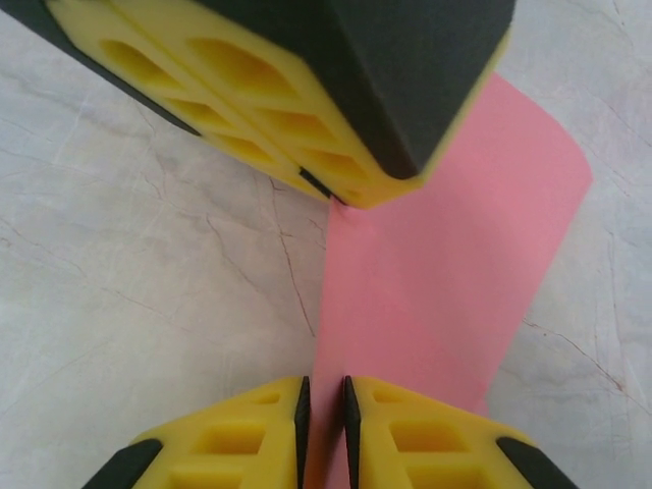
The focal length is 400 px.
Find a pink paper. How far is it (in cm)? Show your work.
Position in the image: (435, 272)
Endpoints: (327, 245), (513, 335)
Apparent size = √((513 - 327)² + (335 - 245)²) = 207 px
Physical size ≈ 6.7 cm
Depth = focal length · physical size / apparent size = 400 · 6.7 / 207 = 12.9 cm
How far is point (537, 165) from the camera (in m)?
0.156
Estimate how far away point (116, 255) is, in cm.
10.3
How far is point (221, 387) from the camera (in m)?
0.100
